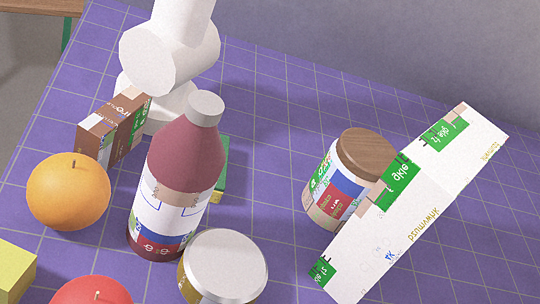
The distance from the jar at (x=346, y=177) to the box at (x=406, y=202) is 0.12 m.
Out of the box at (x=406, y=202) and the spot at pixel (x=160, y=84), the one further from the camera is the spot at pixel (x=160, y=84).
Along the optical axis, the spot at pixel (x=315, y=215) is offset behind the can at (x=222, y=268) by 0.12 m.
